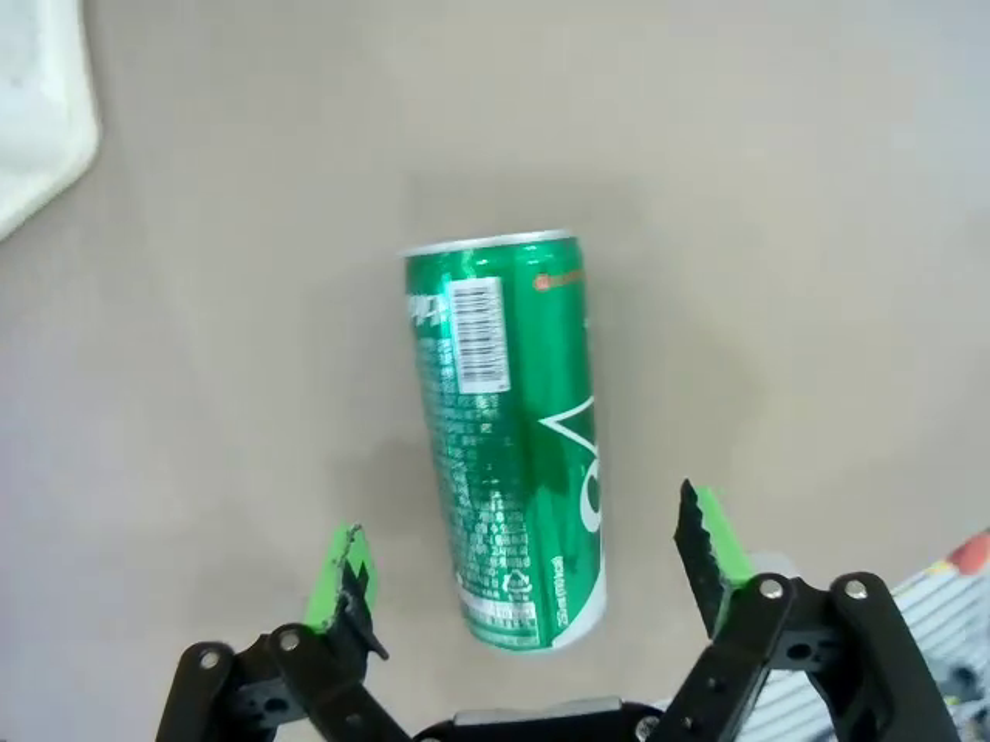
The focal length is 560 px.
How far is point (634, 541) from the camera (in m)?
0.216
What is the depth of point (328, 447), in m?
0.203
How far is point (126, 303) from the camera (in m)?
0.186
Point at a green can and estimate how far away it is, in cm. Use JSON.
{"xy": [497, 302], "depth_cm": 14.3}
